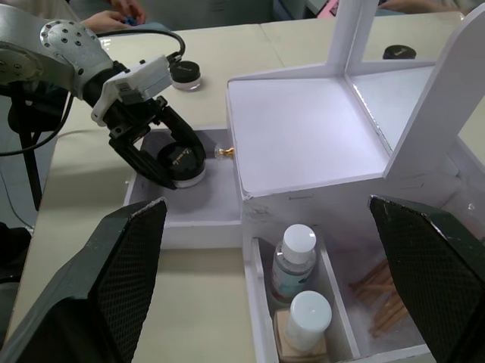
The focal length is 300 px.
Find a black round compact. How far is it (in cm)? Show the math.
Position in the image: (186, 168)
Edge pixels: (170, 144), (197, 182)
Span in pixels = sqrt((197 - 170)**2 + (182 - 144)**2) = 47 px
Real span ~ 5.6 cm
Distance = focal length * real span / span in pixels = 300 * 5.6 / 47 = 35.7 cm
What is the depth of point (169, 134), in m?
0.37
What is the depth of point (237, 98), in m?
0.30
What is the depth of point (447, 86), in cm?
16.5
